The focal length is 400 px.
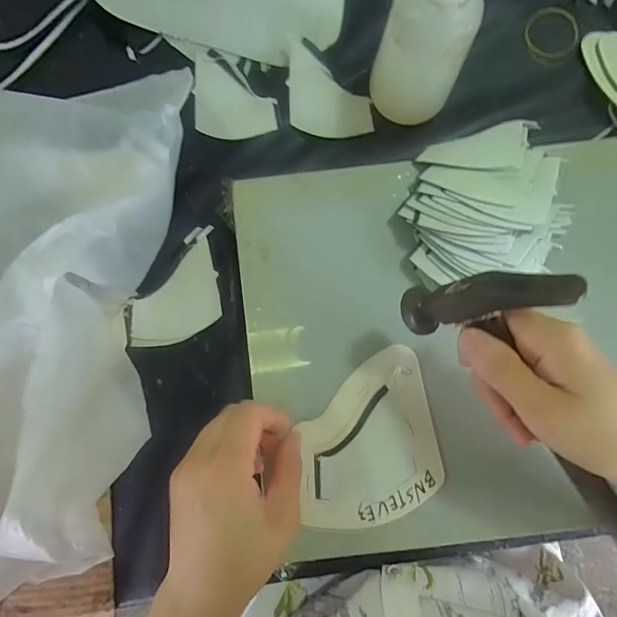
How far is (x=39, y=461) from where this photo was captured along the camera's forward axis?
0.745 ft

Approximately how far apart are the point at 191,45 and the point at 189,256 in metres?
0.18

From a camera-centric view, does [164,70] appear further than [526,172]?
Yes

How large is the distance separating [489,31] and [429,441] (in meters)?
0.35

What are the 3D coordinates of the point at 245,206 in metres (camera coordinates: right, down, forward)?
(-0.049, -0.079, 0.312)

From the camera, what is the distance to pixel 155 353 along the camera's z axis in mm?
320

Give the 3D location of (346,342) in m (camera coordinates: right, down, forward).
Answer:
(0.029, 0.025, 0.304)

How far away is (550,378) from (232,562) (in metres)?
0.19

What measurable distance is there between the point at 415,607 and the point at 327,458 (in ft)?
0.35

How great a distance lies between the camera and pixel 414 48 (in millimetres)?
264

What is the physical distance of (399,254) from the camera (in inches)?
12.23

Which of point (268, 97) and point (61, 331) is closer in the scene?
point (61, 331)

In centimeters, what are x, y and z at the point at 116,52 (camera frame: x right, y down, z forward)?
(-16.5, -22.1, 34.7)

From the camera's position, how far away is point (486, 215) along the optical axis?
28.0 centimetres

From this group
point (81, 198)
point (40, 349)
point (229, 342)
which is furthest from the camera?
point (229, 342)

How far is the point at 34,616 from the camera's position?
0.30 meters

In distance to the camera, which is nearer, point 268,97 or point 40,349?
point 40,349

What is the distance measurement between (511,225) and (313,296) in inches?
5.86

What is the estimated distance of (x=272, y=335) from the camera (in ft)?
0.99

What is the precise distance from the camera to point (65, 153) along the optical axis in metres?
0.27

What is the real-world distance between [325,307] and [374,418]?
0.297 feet

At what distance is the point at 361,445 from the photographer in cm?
29.6

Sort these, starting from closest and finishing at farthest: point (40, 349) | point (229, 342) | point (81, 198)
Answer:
point (40, 349) < point (81, 198) < point (229, 342)
